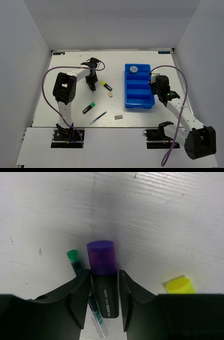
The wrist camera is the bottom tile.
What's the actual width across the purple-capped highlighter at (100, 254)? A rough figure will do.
Approximately 25 millimetres.
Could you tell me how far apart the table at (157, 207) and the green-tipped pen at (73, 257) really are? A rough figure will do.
Approximately 94 millimetres.
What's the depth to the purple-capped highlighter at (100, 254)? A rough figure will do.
Approximately 125 millimetres.
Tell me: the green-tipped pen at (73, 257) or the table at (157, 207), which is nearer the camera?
The table.
